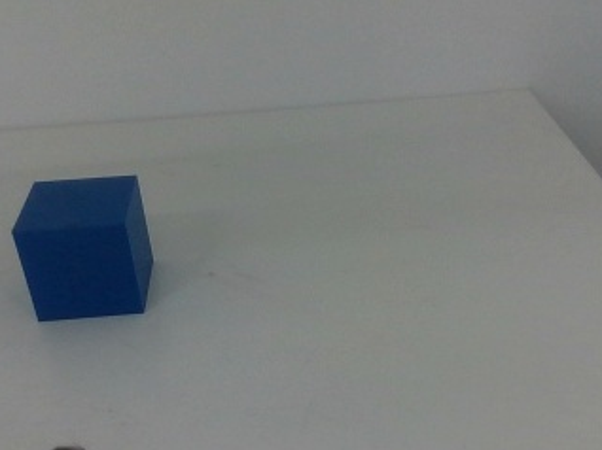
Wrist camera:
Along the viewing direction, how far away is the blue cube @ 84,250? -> Looks like 0.393 m.
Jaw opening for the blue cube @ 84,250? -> My estimate is 0.064 m.
